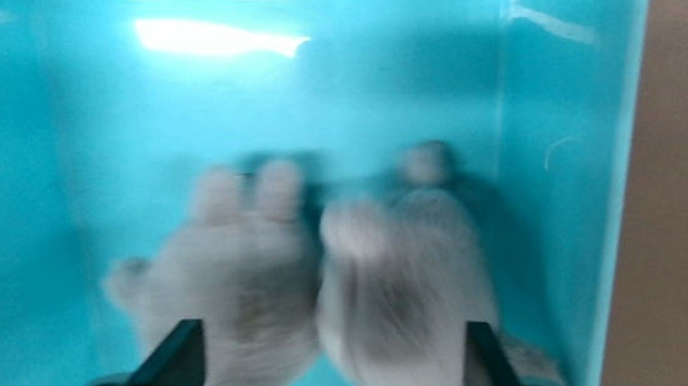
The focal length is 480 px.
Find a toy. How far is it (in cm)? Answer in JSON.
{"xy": [405, 280], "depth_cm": 18.0}
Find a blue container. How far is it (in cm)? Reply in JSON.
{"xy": [155, 38], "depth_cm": 22.6}
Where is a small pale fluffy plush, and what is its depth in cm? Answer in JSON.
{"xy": [234, 270], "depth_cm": 19.2}
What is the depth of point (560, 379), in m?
0.177
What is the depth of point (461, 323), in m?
0.179
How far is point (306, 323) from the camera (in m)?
0.202
